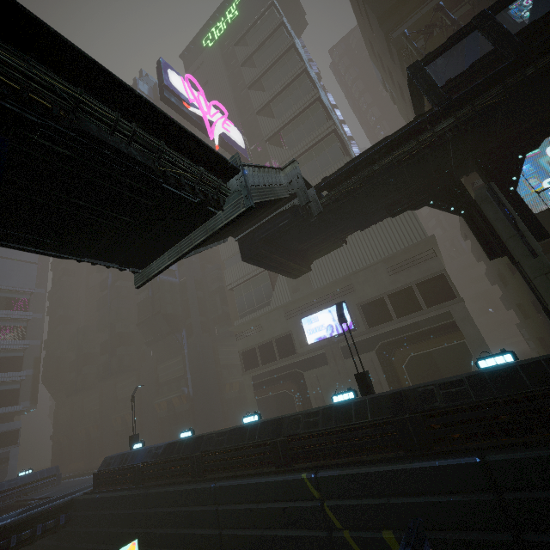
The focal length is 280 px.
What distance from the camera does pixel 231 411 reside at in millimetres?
37625

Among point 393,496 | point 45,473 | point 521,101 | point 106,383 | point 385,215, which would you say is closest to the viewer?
point 393,496

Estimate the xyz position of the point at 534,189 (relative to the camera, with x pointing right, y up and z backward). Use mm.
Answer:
(16047, 5296, -17031)

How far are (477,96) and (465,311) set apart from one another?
636 inches

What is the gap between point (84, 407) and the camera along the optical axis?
172 ft

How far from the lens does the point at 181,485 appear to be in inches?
607

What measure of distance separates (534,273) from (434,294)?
1311 centimetres

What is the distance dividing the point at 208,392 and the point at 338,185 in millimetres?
32189

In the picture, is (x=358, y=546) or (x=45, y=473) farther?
(x=45, y=473)

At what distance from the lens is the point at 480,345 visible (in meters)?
20.8

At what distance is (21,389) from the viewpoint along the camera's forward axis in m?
53.2

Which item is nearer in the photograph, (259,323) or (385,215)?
(385,215)

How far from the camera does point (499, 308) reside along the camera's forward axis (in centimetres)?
5047

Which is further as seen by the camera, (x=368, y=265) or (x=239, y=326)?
(x=239, y=326)

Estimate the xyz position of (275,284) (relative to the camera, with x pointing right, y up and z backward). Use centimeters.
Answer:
(5, -110, -3359)

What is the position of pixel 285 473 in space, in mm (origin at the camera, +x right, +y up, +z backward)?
(479, -8841, -12273)

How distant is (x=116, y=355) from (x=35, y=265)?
3678 centimetres

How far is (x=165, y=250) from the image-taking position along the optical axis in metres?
8.87

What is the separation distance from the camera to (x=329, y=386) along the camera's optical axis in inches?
1053

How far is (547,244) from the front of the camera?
57.3 ft

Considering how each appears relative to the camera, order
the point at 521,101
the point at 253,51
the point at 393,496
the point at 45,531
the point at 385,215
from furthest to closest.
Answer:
1. the point at 253,51
2. the point at 45,531
3. the point at 385,215
4. the point at 521,101
5. the point at 393,496

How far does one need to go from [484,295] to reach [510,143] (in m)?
49.9

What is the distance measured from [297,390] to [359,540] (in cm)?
1895
